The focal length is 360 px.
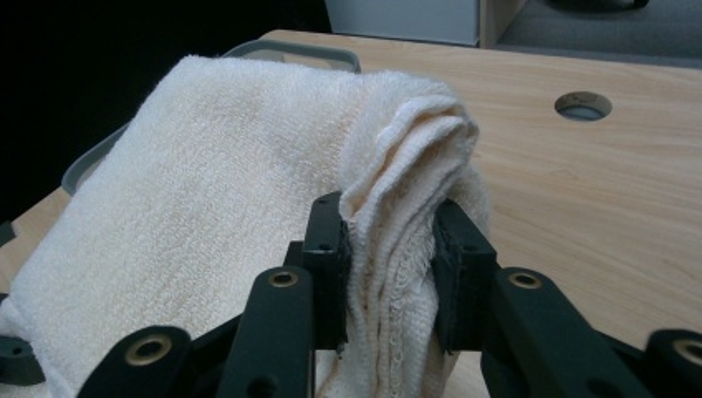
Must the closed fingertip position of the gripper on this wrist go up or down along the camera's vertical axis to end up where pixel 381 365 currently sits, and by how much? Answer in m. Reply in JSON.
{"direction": "down", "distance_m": 0.032}

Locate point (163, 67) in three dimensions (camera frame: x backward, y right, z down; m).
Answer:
(-0.987, -0.515, -0.367)

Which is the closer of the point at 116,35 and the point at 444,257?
the point at 444,257

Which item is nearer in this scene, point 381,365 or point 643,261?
point 381,365

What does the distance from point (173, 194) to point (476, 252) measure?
0.122 m

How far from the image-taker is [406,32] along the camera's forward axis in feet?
5.029

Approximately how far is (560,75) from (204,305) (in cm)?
42.8

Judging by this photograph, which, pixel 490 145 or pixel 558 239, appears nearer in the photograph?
pixel 558 239

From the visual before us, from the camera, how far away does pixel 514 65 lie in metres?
0.424

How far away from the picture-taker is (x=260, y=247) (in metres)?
0.128

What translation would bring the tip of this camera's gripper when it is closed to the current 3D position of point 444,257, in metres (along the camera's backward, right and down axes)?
(0.029, 0.013, 0.005)

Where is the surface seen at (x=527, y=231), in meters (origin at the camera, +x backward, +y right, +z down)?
(-0.280, 0.139, 0.024)

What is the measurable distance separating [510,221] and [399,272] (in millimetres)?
234

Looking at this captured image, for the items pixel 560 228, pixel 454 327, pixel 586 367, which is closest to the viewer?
pixel 586 367

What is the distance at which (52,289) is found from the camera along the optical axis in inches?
5.59

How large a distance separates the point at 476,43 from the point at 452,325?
5.134 feet

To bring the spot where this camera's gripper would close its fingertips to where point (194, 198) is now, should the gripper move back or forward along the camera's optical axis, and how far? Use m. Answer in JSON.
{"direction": "forward", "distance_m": 0.030}

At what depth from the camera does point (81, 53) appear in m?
0.828

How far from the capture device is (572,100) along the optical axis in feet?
1.192

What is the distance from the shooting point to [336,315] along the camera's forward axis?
0.080 metres

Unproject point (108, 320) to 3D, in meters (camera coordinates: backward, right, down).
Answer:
(-0.126, -0.085, 0.043)

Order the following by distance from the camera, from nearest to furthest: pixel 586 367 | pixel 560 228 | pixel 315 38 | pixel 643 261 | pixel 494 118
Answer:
1. pixel 586 367
2. pixel 643 261
3. pixel 560 228
4. pixel 494 118
5. pixel 315 38

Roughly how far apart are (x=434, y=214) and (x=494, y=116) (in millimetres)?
323

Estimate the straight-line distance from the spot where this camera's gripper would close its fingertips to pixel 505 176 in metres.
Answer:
0.246

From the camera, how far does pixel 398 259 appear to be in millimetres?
87

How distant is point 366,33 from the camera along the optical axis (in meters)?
1.640
